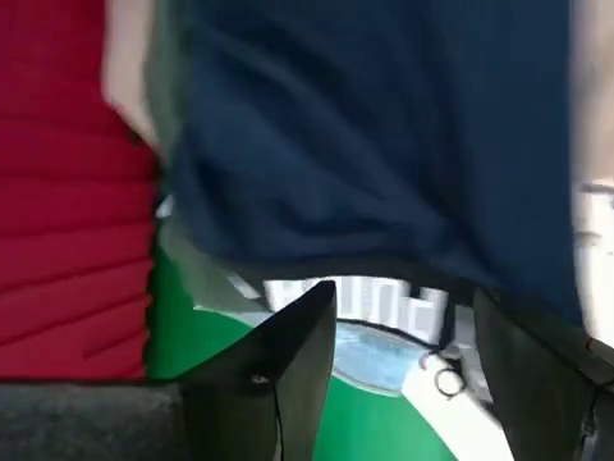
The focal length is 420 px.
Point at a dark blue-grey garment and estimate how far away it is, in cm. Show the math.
Location: (372, 146)
Opposite edges: (174, 161), (569, 161)
Span in the image = 569 − 174 = 395 px
Physical span ≈ 17.2 cm
Depth = focal length × physical span / span in the image = 420 × 17.2 / 395 = 18.3 cm
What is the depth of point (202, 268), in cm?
24.6
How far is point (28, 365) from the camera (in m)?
0.260
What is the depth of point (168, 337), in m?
0.367
